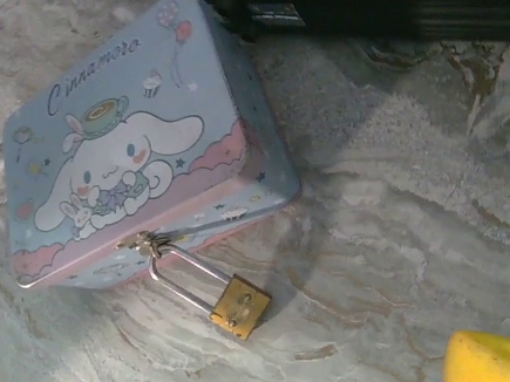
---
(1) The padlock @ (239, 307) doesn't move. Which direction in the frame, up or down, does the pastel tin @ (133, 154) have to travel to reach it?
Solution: Down
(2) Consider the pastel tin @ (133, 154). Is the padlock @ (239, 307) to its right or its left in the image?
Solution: Right
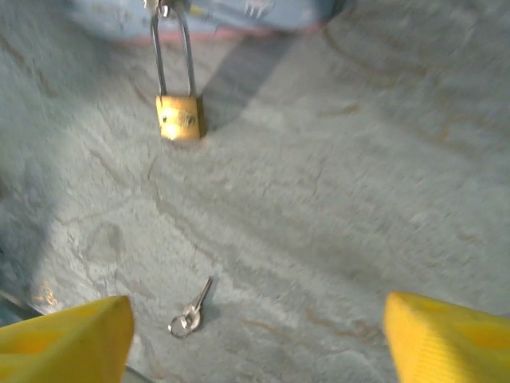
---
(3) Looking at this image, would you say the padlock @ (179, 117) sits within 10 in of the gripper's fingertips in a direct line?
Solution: Yes
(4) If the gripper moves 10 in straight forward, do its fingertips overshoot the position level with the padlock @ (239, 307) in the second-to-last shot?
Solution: Yes
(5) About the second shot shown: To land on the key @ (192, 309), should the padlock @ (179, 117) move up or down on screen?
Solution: Down
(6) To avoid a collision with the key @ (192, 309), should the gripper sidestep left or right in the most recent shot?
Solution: Right
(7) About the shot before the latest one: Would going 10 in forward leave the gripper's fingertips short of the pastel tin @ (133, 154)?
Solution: No
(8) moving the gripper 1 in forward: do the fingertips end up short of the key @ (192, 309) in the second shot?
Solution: Yes
